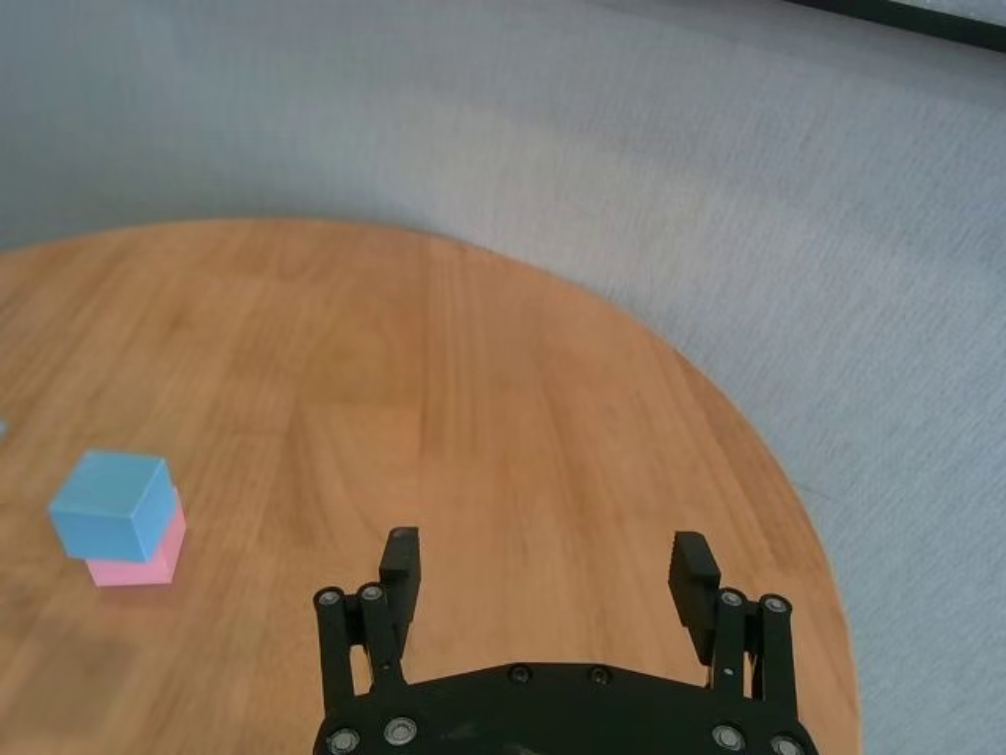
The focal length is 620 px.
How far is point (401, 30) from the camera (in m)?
0.50
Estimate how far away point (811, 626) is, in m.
0.31
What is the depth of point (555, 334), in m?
0.48
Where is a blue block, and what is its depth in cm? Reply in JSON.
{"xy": [113, 510], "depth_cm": 22.6}
